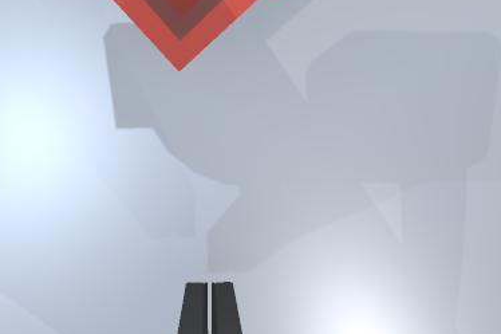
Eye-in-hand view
Would the gripper have to move left or right to meet the spot at pixel x=36, y=309? Tell me briefly.
Answer: Should be left.
How far forward of the tool tip is the spot at pixel x=36, y=309, along the tool axis? Give it in centimetres. Tell me briefly.
Answer: I'd say 1.3 cm.
To grab the spot at pixel x=343, y=48, do I steer left or right? Tell me briefly.
Answer: Going by the photo, right.
How far away along the pointing direction is the spot at pixel x=343, y=48 from the gripper fingertips? Give it in centimetres. Tell me briefly.
Answer: About 1.4 cm along the axis.
